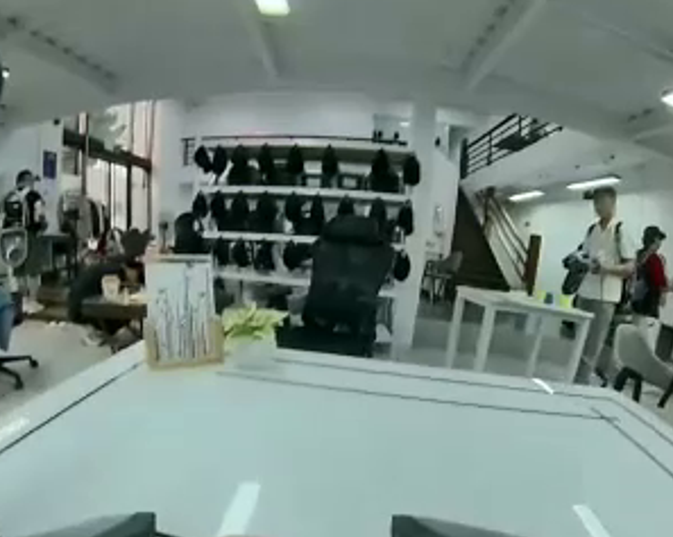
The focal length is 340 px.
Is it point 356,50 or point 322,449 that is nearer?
point 322,449

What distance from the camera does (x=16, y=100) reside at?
3.118m

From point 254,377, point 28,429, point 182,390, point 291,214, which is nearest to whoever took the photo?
point 28,429

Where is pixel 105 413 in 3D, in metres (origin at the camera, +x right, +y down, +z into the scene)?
(-0.211, 0.127, 0.247)

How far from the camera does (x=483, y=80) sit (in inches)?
137.12

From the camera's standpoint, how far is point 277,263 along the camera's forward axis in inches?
125.33

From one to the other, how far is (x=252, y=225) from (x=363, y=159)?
115.0cm

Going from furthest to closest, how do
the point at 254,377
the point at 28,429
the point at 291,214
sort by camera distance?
the point at 291,214 > the point at 254,377 > the point at 28,429

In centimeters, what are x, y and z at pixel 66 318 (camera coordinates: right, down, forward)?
(-291.7, 42.0, 298.8)

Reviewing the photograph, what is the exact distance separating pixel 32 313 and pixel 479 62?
5251 millimetres

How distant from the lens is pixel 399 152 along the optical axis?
3.002 metres

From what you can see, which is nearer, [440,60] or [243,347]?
[243,347]

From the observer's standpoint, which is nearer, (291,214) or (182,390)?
(182,390)

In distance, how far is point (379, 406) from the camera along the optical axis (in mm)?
351

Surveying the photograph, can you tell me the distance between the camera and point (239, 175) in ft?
9.991

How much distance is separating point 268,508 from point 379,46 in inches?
147.52

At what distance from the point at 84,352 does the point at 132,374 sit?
2.695 meters

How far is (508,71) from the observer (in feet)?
10.639

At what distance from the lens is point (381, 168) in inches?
118.83

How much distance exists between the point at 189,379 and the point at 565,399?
512 millimetres

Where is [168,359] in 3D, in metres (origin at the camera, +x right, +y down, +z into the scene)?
(-0.205, 0.107, 0.376)

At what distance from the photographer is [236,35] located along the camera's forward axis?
9.507ft

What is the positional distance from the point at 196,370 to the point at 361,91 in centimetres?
383.3
